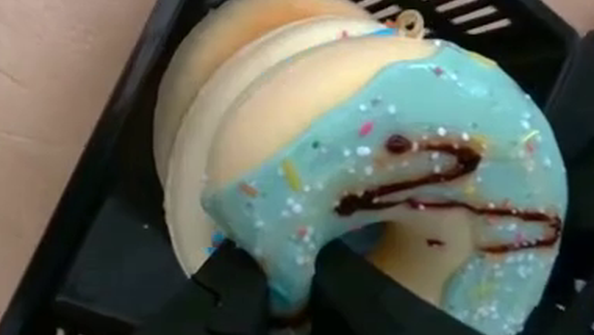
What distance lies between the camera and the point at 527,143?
9.6cm

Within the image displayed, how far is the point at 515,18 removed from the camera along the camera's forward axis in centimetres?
16.3

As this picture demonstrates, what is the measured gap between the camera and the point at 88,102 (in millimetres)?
147

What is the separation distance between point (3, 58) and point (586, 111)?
0.657 feet

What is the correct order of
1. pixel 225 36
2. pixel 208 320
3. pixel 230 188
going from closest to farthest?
pixel 208 320, pixel 230 188, pixel 225 36

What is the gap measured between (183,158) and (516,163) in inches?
2.59

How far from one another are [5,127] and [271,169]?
98mm

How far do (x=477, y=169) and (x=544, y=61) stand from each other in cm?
10.2

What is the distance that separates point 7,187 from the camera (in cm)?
14.1

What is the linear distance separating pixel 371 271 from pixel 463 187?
27 mm

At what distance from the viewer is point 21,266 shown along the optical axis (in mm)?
146

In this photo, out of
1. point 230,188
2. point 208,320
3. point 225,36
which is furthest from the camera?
point 225,36

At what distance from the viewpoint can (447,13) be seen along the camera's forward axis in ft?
0.523

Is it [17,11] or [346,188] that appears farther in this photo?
[17,11]

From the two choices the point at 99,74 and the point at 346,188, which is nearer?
the point at 346,188

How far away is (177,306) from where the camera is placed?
2.59 inches

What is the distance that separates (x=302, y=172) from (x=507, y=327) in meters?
0.059

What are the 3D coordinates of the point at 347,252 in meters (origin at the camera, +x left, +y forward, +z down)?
(-0.008, 0.086, 0.014)

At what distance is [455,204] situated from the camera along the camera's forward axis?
3.83 inches

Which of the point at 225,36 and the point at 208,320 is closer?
the point at 208,320

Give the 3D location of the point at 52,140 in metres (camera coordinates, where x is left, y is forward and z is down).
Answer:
(0.073, 0.144, -0.008)

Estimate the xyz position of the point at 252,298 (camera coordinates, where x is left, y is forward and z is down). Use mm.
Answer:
(6, 70, 18)

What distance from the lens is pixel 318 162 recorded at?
0.277 ft
